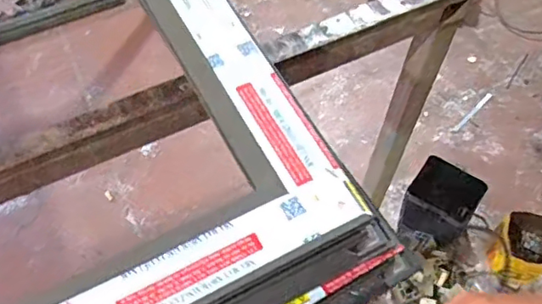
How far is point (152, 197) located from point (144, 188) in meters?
0.031

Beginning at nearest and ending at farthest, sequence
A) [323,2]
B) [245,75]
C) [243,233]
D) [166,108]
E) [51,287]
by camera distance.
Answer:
[243,233], [245,75], [166,108], [51,287], [323,2]

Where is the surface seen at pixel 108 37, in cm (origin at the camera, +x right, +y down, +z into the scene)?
(-49.8, -35.0, 175.6)

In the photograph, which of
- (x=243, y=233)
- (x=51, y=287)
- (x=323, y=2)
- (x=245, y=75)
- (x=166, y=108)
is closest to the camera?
(x=243, y=233)

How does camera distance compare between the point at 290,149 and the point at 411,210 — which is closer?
the point at 290,149

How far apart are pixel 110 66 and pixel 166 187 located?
1.400 feet

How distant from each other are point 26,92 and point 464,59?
4.311 feet

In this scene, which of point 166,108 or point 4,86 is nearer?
point 166,108

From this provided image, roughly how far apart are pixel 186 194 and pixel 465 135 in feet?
2.626

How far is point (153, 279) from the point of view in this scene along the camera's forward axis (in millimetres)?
444

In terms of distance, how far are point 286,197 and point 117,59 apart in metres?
1.370

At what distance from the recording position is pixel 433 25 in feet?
2.488

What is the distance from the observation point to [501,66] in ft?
5.719

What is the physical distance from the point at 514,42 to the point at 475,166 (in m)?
0.484

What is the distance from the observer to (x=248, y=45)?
1.860 feet

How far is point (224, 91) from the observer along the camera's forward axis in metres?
0.539

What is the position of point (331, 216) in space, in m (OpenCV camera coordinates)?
(0.050, 0.053, 0.474)

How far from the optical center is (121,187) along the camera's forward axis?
152.5 centimetres

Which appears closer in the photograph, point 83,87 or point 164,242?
point 164,242

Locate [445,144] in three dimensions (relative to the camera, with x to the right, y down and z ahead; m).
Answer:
(0.474, -0.020, 1.560)

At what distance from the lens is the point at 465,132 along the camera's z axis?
63.91 inches

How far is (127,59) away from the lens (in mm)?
1716

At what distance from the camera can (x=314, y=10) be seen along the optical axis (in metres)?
1.835
